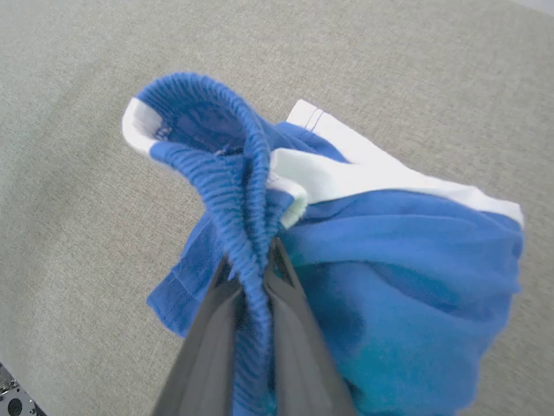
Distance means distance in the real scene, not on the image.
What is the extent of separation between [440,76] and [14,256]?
34.6 centimetres

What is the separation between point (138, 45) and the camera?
0.236m

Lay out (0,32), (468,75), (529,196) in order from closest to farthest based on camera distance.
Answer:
(529,196), (468,75), (0,32)

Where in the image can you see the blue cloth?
[396,260]

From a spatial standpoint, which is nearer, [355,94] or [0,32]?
[355,94]

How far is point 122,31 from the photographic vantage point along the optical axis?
24.5 centimetres

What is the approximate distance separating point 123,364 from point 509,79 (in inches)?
12.86

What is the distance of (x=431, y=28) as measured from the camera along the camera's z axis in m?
0.227

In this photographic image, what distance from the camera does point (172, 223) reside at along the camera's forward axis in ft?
0.606

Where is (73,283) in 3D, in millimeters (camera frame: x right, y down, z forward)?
(-143, 54, 188)

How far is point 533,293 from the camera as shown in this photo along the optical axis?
159 mm

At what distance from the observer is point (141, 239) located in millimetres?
185

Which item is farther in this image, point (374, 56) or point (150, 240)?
point (374, 56)

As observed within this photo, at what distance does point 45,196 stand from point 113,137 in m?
0.070

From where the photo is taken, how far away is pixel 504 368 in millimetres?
150

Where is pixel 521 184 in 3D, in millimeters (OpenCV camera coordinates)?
(147, -14, 178)

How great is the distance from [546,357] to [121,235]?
0.844 ft

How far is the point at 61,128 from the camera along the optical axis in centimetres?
21.7
